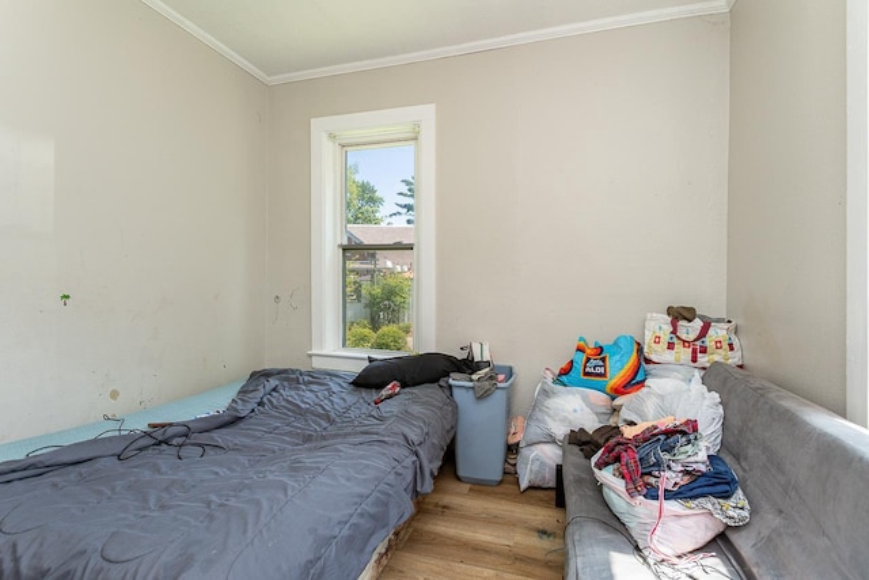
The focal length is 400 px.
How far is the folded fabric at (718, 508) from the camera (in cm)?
128.2
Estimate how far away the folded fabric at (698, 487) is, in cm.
133.7
